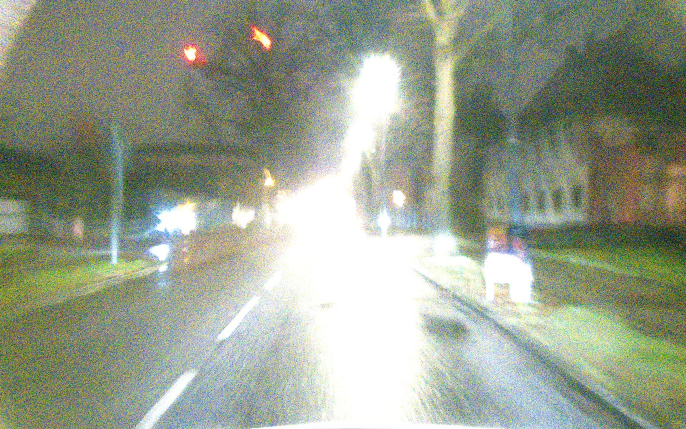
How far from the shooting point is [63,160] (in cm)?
3721

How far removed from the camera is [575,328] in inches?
268

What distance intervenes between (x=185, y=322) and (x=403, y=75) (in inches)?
380

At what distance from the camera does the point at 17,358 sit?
6.25 meters

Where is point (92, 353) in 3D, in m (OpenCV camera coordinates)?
(-2.82, 1.49, 6.33)

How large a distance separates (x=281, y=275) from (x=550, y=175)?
31.7 meters

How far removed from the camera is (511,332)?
23.7 ft

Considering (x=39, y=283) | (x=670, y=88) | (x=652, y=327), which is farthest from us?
(x=670, y=88)

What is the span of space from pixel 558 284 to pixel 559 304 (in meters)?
2.47

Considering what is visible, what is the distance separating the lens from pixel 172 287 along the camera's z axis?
38.3 feet

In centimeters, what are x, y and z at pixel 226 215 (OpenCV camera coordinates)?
(-986, 34, 4668)

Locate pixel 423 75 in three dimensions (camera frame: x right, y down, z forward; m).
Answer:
(1.97, -3.39, 15.17)

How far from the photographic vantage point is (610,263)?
13.5 metres

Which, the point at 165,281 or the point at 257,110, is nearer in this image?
the point at 165,281

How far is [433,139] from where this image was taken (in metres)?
15.2

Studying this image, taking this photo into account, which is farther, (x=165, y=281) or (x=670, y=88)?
(x=670, y=88)

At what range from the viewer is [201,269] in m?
15.8

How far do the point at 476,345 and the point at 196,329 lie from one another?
355cm

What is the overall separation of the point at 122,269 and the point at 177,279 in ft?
5.46

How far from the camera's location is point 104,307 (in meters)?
9.21

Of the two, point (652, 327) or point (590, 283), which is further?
point (590, 283)

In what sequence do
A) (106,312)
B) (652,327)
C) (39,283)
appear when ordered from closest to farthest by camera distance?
(652,327)
(106,312)
(39,283)

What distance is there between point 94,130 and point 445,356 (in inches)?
1590
